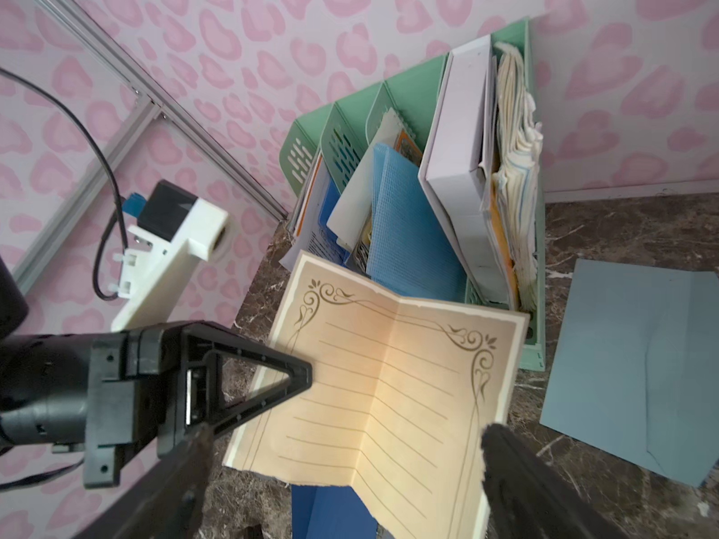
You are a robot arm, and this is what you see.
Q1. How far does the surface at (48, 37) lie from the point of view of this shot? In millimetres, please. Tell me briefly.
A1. From where the picture was taken, the surface at (48, 37) is about 494 millimetres away.

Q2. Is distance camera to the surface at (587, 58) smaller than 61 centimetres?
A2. yep

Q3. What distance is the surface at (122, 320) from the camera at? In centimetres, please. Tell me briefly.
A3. The surface at (122, 320) appears at a camera distance of 15.0 centimetres.

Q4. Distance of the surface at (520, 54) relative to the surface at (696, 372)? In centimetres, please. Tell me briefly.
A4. The real-world distance between the surface at (696, 372) and the surface at (520, 54) is approximately 35.9 centimetres.

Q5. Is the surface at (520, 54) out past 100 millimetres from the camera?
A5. yep

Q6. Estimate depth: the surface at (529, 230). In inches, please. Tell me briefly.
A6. The distance between the lens and the surface at (529, 230) is 11.7 inches.

